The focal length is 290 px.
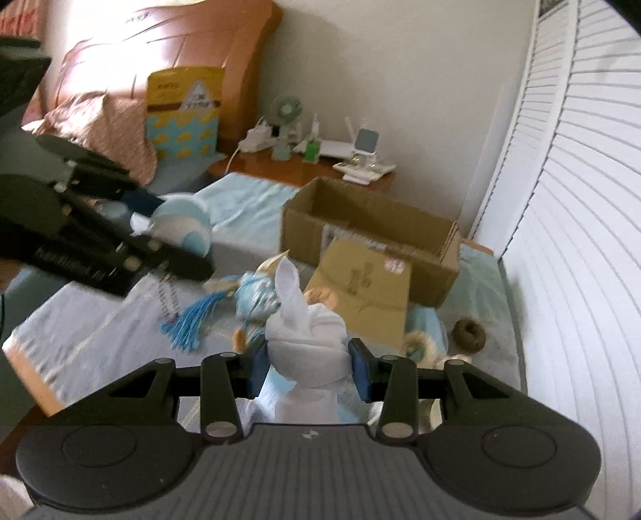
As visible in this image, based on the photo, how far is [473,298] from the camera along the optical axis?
1.229 feet

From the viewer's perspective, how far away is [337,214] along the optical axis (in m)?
0.472

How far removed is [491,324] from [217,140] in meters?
0.971

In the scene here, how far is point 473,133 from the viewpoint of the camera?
31.70 inches

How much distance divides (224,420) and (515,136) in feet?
3.170

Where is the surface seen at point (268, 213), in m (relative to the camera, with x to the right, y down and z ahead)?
(-0.072, -0.102, 0.487)

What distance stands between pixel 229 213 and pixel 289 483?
0.472m

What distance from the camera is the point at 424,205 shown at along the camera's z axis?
1.021m

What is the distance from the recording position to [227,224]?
447mm

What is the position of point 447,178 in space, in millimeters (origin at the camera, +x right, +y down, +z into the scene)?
(471, -336, 931)

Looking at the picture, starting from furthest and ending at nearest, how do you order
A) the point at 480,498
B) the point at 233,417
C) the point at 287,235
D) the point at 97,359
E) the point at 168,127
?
the point at 168,127 → the point at 287,235 → the point at 97,359 → the point at 233,417 → the point at 480,498

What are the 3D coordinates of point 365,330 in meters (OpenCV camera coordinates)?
(0.044, 0.045, 0.238)

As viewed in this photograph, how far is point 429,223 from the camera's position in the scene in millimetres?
424

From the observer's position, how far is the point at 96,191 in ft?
0.529

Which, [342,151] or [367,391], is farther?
[342,151]

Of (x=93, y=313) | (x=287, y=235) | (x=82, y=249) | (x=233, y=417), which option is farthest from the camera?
(x=287, y=235)

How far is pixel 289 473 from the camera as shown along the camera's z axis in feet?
0.146

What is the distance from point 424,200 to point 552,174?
66.7cm

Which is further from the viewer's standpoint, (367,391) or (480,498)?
(367,391)

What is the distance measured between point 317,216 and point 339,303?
0.255 m

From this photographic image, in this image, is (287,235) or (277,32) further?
(277,32)

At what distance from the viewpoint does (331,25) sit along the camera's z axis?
764 millimetres

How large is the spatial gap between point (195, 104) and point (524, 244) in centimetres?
94.6
